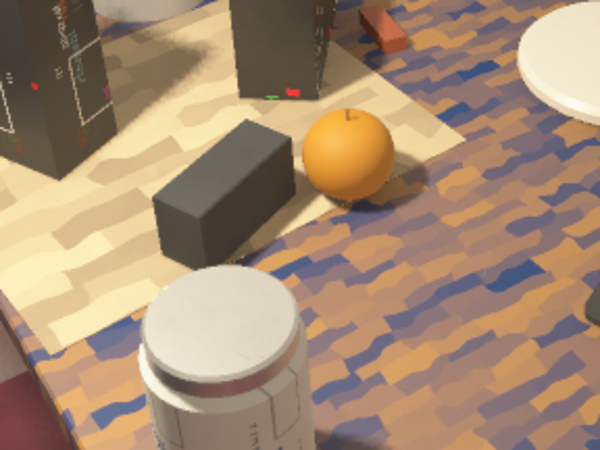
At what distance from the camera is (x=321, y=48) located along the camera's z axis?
90.9cm

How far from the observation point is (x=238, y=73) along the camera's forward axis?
89.1cm

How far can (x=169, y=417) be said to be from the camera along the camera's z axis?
567 millimetres

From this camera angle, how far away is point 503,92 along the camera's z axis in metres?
0.898

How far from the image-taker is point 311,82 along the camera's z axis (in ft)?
2.911

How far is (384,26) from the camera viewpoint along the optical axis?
95.2 cm

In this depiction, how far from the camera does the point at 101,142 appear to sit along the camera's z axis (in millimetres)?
869

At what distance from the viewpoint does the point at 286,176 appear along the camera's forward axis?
79.8 cm

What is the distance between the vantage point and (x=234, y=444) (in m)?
0.568
